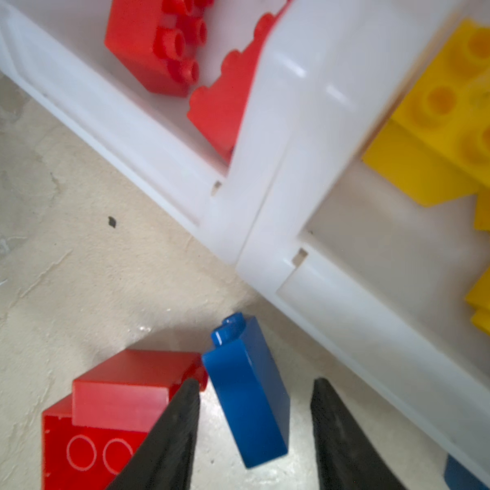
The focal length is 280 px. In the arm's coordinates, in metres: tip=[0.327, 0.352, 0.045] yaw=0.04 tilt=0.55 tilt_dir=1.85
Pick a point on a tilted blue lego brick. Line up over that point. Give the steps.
Tilted blue lego brick: pixel (250, 407)
Spot straight below the gripper: (253, 398)
Error right in the picture ≈ -0.001 m
Error up in the picture ≈ -0.003 m
Picture right, in the arm's axes = (cos(yaw), sin(yaw)) = (cos(0.04), sin(0.04)) = (0.999, 0.040)
Picture up, in the arm's axes = (-sin(yaw), cos(yaw)) = (-0.040, 0.999)
Move = error right × picture right + error up × picture up = -0.001 × (0.999, 0.040) + (-0.003) × (-0.040, 0.999) = (-0.001, -0.003) m
Target = tip + move = (0.327, 0.352) + (-0.001, -0.003) = (0.326, 0.349) m
Distance to move = √((-0.001)² + (-0.003)²) = 0.003 m
Lined up already (within 0.02 m)? 0.003 < 0.02, so yes
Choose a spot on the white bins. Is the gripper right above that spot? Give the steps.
White bins: pixel (297, 106)
Spot straight below the gripper: (253, 398)
Error right in the picture ≈ 0.016 m
Error up in the picture ≈ 0.069 m
Picture right, in the arm's axes = (cos(yaw), sin(yaw)) = (cos(0.04), sin(0.04)) = (0.999, 0.040)
Picture up, in the arm's axes = (-sin(yaw), cos(yaw)) = (-0.040, 0.999)
Move = error right × picture right + error up × picture up = 0.016 × (0.999, 0.040) + 0.069 × (-0.040, 0.999) = (0.013, 0.070) m
Target = tip + move = (0.327, 0.352) + (0.013, 0.070) = (0.340, 0.422) m
Distance to move = √(0.013² + 0.070²) = 0.071 m
Lined up (within 0.02 m)? 0.071 ≥ 0.02, so no
